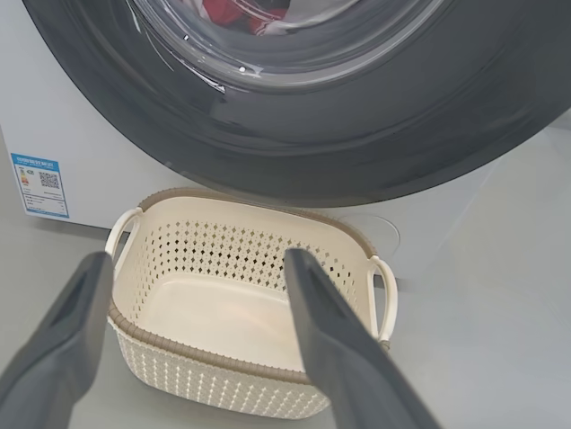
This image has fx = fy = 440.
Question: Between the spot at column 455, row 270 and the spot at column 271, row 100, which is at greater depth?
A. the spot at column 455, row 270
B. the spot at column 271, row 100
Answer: A

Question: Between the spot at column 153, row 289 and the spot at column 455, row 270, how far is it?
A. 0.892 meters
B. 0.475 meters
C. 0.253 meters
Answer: B

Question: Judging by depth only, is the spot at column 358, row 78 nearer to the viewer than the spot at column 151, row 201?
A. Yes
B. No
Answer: A

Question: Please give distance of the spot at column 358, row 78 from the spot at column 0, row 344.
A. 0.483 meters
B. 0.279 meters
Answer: A

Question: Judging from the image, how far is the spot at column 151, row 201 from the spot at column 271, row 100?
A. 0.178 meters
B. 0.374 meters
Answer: A

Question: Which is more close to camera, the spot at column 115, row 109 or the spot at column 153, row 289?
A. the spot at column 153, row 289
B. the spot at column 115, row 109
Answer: B

